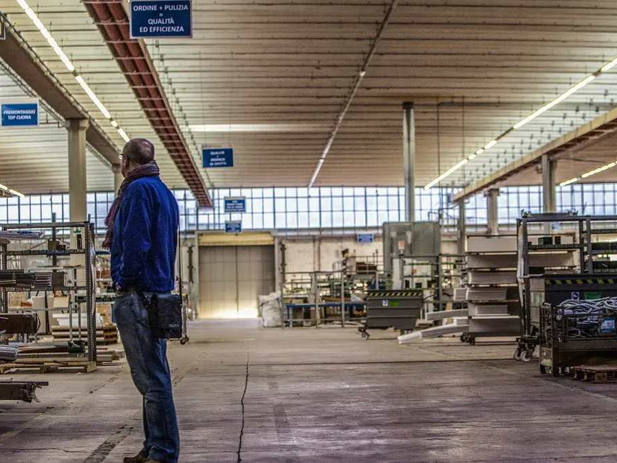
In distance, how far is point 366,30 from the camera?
2060 cm

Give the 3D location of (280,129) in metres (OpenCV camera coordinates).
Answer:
(-1.04, -3.72, 31.92)

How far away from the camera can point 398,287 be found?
2526 centimetres

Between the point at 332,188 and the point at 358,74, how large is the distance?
2485 cm

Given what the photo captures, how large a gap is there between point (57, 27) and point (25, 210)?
99.9ft

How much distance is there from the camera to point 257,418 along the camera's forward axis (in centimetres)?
719

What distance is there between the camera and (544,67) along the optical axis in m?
24.1

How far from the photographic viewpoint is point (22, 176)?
4228cm

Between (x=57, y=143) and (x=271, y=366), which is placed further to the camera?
(x=57, y=143)

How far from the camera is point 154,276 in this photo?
16.0 ft

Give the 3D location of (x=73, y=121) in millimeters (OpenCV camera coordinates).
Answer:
(-7366, -3454, 27419)

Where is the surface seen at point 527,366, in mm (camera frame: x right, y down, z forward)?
(3018, 1861, 11936)

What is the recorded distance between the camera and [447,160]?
3990 centimetres

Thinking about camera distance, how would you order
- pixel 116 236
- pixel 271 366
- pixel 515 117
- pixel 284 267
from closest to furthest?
pixel 116 236, pixel 271 366, pixel 515 117, pixel 284 267

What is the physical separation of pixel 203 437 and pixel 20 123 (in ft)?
47.3

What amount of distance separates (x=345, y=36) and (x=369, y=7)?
77.3 inches

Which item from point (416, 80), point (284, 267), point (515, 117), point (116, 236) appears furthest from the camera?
point (284, 267)

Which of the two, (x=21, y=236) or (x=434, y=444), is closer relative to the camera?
(x=434, y=444)

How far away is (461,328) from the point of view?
679 inches

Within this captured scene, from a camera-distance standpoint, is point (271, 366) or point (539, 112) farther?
point (539, 112)

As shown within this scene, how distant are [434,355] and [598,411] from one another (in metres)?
7.57

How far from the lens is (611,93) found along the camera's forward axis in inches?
1102

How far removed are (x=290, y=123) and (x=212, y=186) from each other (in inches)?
707
